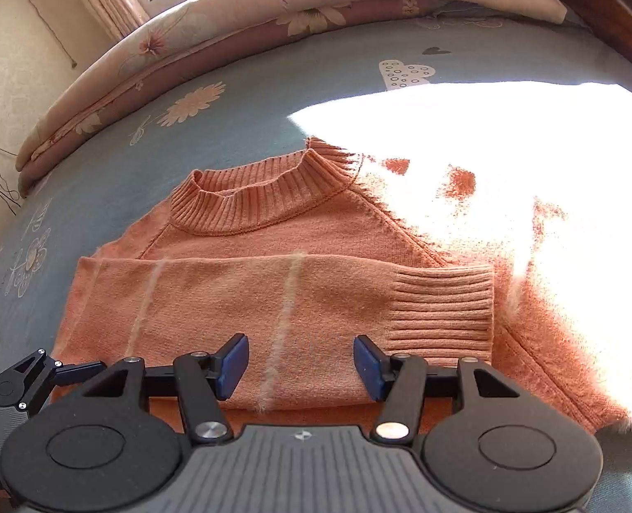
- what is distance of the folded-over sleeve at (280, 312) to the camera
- The folded-over sleeve at (280, 312) has a depth from the camera of 187 millimetres.
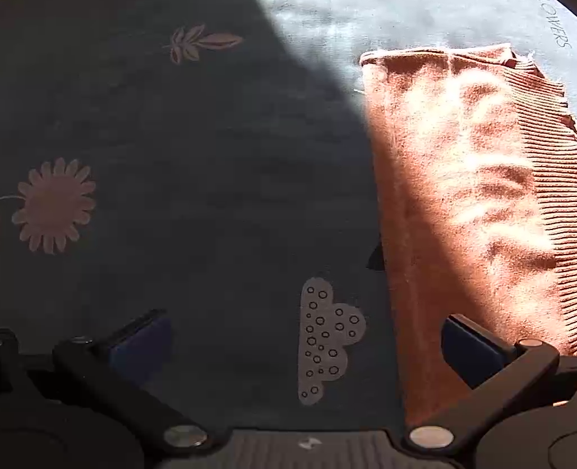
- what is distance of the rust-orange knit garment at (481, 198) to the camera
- The rust-orange knit garment at (481, 198) has a depth from the camera of 426 millimetres.
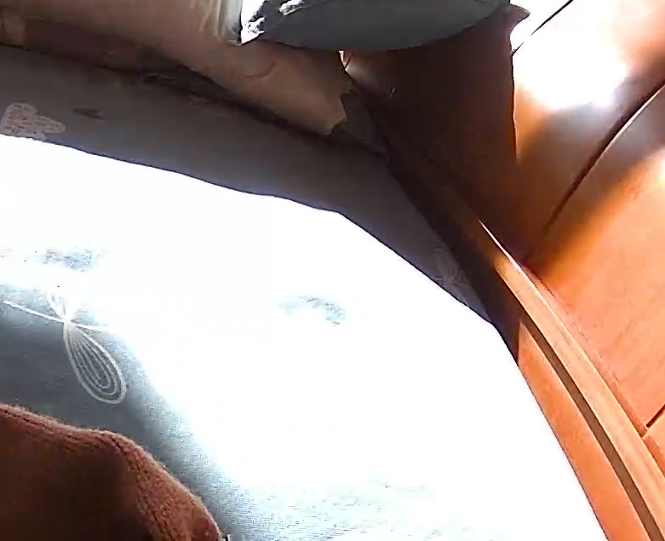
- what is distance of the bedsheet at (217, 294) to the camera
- The bedsheet at (217, 294) has a depth from the camera of 479 millimetres.
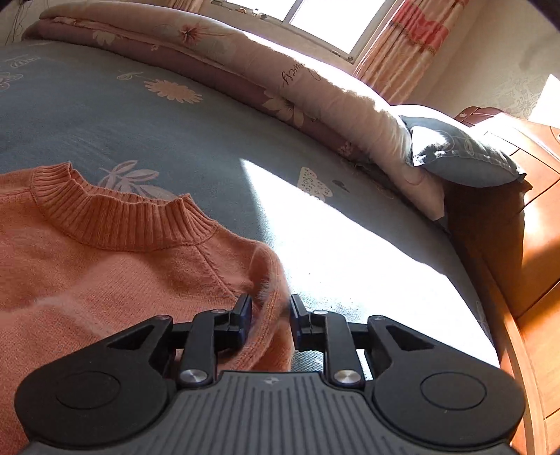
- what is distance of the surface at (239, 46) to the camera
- The surface at (239, 46) has a depth from the camera of 558 millimetres.
